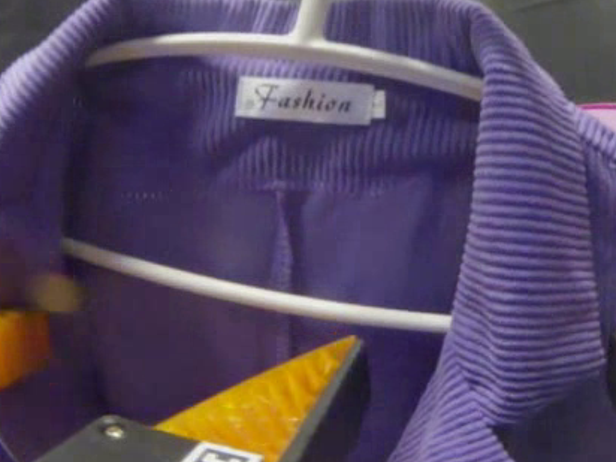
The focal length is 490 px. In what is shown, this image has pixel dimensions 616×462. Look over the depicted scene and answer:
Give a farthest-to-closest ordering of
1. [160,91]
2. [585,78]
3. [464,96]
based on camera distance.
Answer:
[585,78] → [160,91] → [464,96]

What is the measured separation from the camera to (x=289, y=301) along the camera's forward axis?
160 mm

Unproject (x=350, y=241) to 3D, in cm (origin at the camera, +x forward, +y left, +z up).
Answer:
(15.9, -1.4, -0.4)

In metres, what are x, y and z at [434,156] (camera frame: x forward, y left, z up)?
(0.144, -0.039, 0.027)

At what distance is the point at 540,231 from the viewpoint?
11.1cm

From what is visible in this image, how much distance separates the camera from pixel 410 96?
14.2 cm

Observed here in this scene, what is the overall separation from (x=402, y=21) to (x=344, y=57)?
25mm

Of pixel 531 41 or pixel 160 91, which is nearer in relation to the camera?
pixel 160 91

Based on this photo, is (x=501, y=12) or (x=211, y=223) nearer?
(x=211, y=223)

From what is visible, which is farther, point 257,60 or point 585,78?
point 585,78

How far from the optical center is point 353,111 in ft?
0.482

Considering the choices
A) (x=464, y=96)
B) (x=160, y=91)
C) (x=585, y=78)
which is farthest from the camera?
(x=585, y=78)

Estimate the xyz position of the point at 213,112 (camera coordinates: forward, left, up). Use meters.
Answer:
(0.159, 0.034, 0.043)

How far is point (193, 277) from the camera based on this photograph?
0.167m

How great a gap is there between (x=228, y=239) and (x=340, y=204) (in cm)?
4.3

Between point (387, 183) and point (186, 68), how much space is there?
8.3 cm

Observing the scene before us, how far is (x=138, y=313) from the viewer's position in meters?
0.176

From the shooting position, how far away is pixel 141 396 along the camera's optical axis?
177 mm

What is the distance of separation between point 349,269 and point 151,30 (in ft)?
0.384

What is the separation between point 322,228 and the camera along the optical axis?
0.529 ft

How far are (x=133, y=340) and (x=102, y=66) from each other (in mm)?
111

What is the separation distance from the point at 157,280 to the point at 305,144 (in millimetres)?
77

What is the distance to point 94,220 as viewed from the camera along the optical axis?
6.70 inches
